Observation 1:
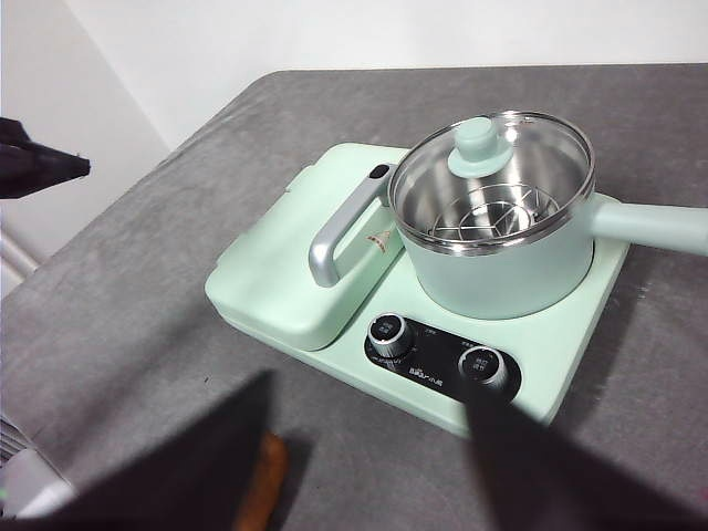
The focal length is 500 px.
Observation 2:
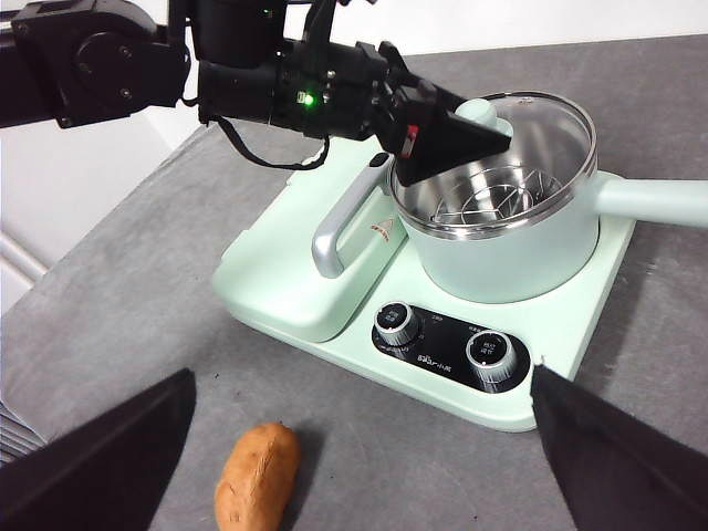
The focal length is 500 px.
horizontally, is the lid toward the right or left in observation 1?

Right

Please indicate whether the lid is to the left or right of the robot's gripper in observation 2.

Right

